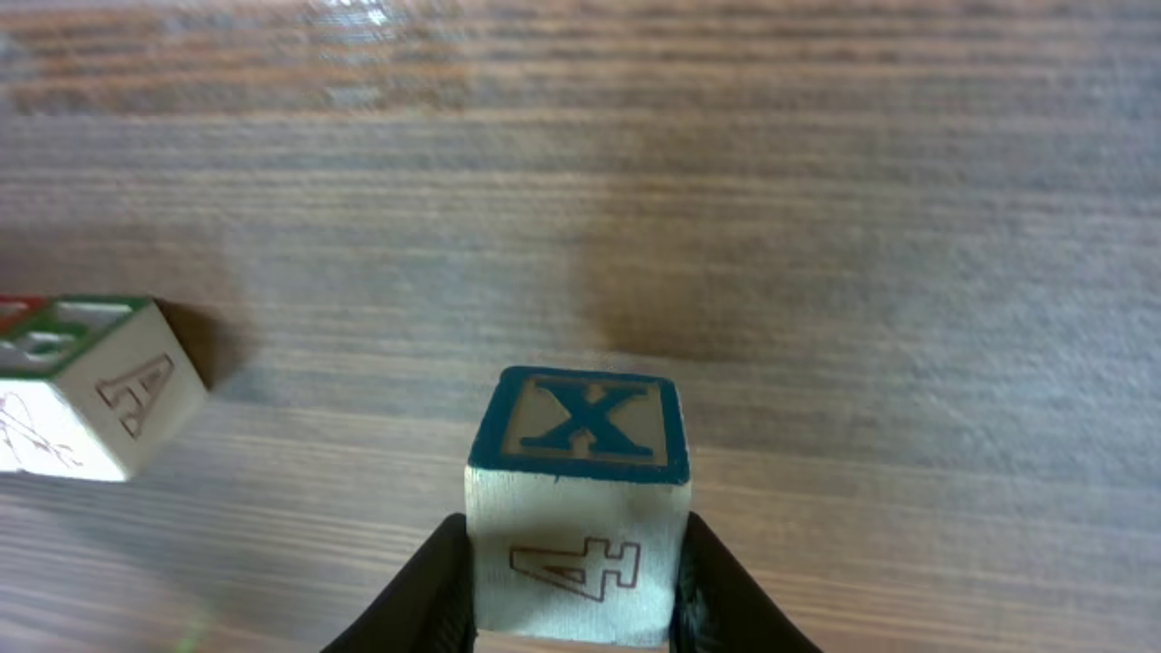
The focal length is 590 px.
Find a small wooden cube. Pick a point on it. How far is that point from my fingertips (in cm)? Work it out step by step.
Where the fingertips would meet: pixel (573, 540), depth ~ 9.5 cm
Small wooden cube: pixel (577, 488), depth ~ 7.5 cm
Ahead = object depth - fingertip depth = 7.5 - 9.5 = -2.0 cm
Right of the fingertips ~ 0.1 cm
Down from the fingertips ~ -1.4 cm
Straight-line distance = sqrt(ahead**2 + right**2 + down**2) = sqrt((-2.0)**2 + 0.1**2 + (-1.4)**2) = 2.4 cm
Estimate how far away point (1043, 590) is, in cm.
14.4
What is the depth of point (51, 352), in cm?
12.1
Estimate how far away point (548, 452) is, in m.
0.079
